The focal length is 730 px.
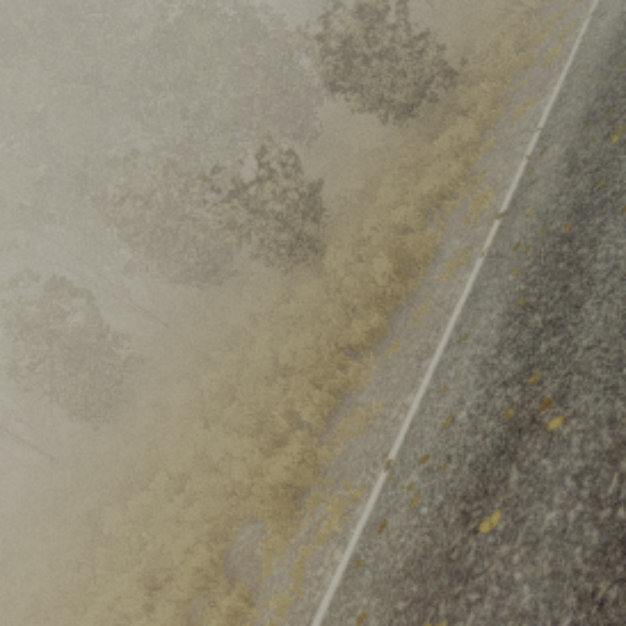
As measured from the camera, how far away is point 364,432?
9025 mm

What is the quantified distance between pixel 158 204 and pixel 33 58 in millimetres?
5318

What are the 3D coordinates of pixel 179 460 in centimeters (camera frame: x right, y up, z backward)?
(-236, -263, -1330)

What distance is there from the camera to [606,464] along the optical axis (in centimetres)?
501

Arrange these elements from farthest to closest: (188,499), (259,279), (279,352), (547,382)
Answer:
(259,279) > (279,352) > (188,499) > (547,382)

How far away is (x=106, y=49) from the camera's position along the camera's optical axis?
22422mm

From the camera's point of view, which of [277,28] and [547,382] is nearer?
[547,382]

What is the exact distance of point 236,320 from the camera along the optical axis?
17791mm

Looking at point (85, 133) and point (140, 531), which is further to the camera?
point (85, 133)

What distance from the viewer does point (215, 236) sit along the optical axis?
69.4 ft

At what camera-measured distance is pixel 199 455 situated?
13911mm

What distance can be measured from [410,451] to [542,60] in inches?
348

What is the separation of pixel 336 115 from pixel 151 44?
7.06 metres

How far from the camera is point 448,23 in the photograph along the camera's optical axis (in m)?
21.6

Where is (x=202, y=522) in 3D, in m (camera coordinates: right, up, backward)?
(-1.64, -3.15, -11.22)

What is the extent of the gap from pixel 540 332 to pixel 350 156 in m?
14.5

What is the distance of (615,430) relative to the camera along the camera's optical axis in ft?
16.9

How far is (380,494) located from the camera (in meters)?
7.44

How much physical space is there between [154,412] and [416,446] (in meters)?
12.7

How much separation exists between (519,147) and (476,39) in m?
7.00

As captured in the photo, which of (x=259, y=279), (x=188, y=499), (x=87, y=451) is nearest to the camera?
(x=188, y=499)

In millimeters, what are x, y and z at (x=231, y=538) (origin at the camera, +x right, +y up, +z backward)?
(-1097, -3111, -10272)

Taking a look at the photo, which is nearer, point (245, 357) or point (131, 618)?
point (131, 618)
